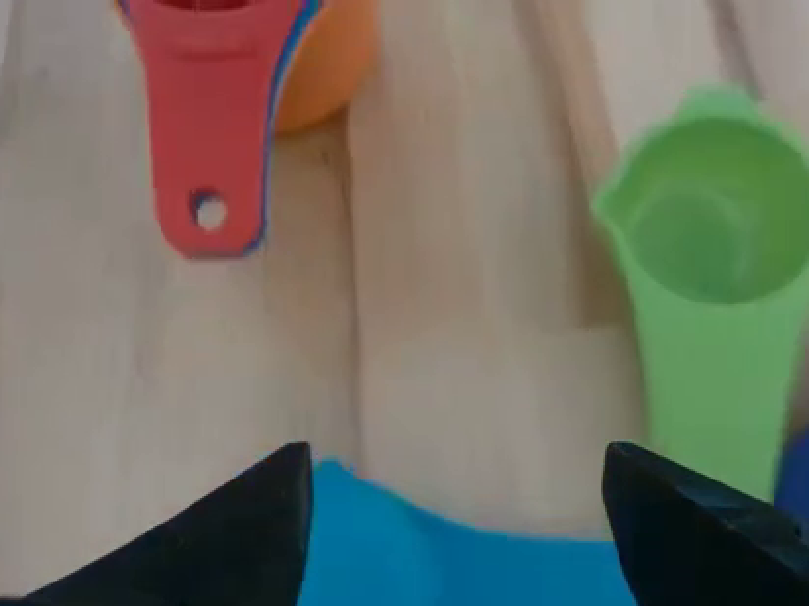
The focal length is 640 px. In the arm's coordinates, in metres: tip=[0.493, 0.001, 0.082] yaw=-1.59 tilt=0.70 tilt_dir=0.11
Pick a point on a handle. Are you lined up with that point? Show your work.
Handle: at (213, 50)
Spot straight below the gripper: (474, 516)
Error right in the picture ≈ -0.066 m
Error up in the picture ≈ 0.118 m
Picture right, in the arm's axes = (cos(yaw), sin(yaw)) = (cos(-1.59), sin(-1.59)) = (-0.019, -1.000)
Picture up, in the arm's axes = (-sin(yaw), cos(yaw)) = (1.000, -0.019)
Move = error right · picture right + error up · picture up = -0.066 · (-0.019, -1.000) + 0.118 · (1.000, -0.019) = (0.119, 0.064) m
Goal = tip + move = (0.493, 0.001) + (0.119, 0.064) = (0.612, 0.065) m
Distance to move = √(0.119² + 0.064²) = 0.135 m
Lined up (within 0.02 m)? 0.135 ≥ 0.02, so no
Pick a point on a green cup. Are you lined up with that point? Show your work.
Green cup: at (711, 206)
Spot straight below the gripper: (474, 516)
Error right in the picture ≈ 0.075 m
Error up in the picture ≈ 0.089 m
Picture right, in the arm's axes = (cos(yaw), sin(yaw)) = (cos(-1.59), sin(-1.59)) = (-0.019, -1.000)
Picture up, in the arm's axes = (-sin(yaw), cos(yaw)) = (1.000, -0.019)
Move = error right · picture right + error up · picture up = 0.075 · (-0.019, -1.000) + 0.089 · (1.000, -0.019) = (0.088, -0.077) m
Goal = tip + move = (0.493, 0.001) + (0.088, -0.077) = (0.581, -0.076) m
Distance to move = √(0.088² + (-0.077)²) = 0.117 m
Lined up (within 0.02 m)? 0.117 ≥ 0.02, so no
